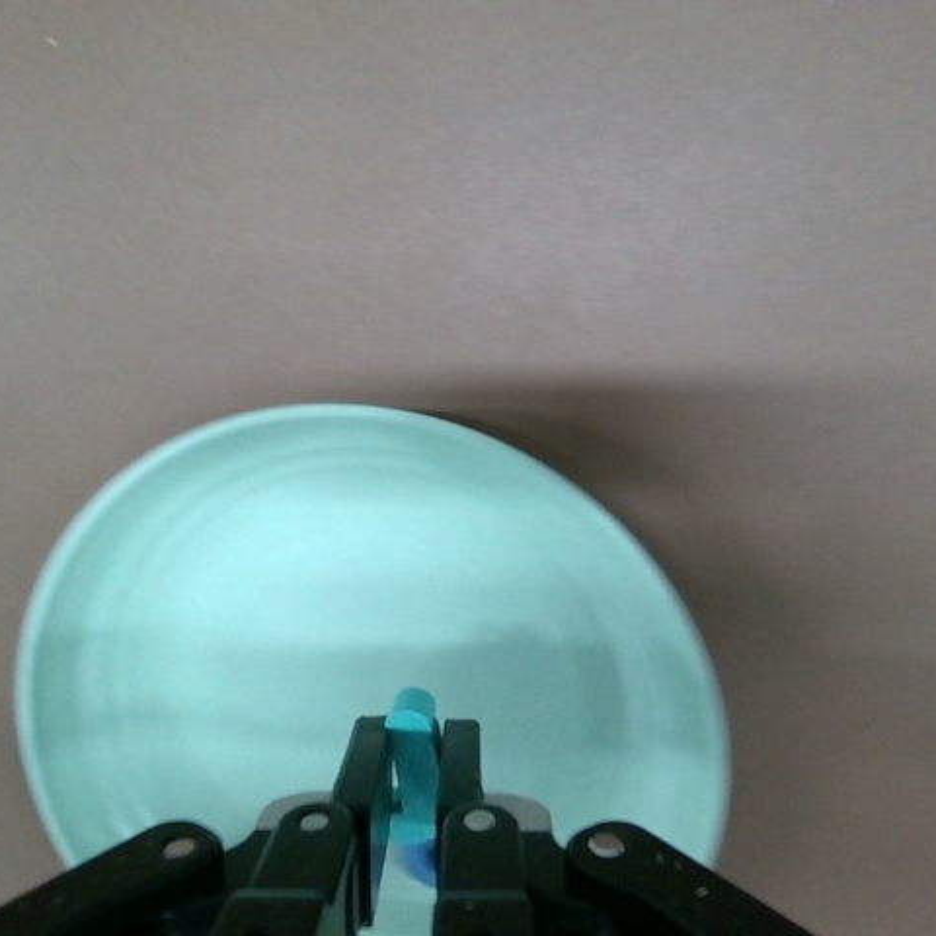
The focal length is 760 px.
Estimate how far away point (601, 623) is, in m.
0.21
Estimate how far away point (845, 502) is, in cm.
20.0
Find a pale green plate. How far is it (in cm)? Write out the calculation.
Position in the image: (297, 564)
Endpoints: (24, 634), (697, 634)
Apparent span = 697 - 24 = 673 px
True span ≈ 17.9 cm
Depth = focal length * true span / apparent span = 760 * 17.9 / 673 = 20.2 cm
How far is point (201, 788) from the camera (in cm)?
23.8
